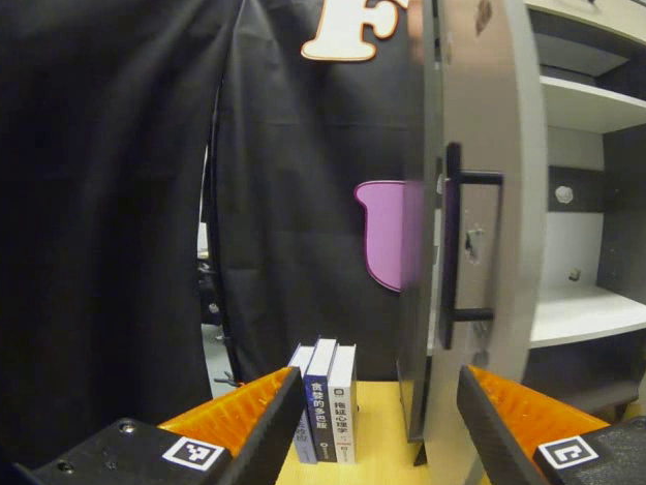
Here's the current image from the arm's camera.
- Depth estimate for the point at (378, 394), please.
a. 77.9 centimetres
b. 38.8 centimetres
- a
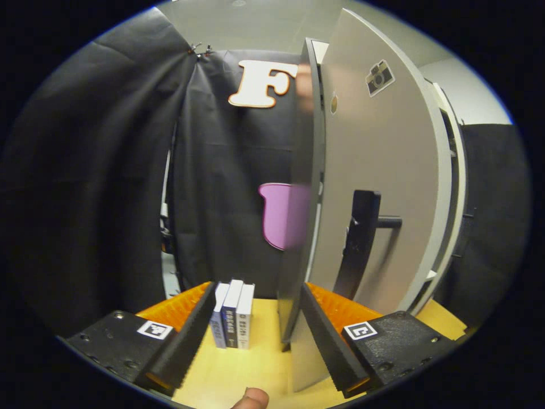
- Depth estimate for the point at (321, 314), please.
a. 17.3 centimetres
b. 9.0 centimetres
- b
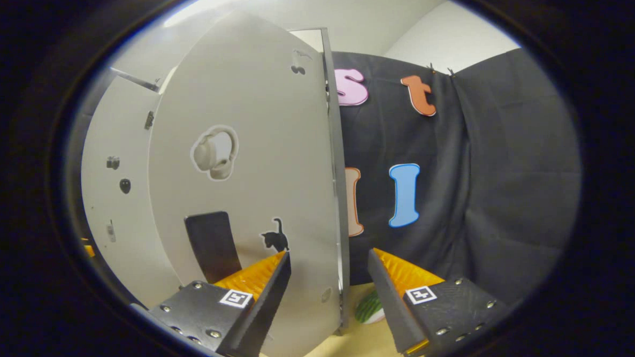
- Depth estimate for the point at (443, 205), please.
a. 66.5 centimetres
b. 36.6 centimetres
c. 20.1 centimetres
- a
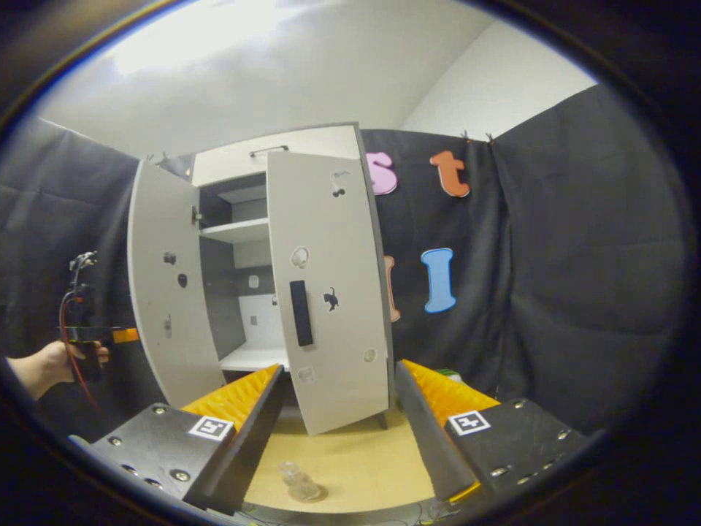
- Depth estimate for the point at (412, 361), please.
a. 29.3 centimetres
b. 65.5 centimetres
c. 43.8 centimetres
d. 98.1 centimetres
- d
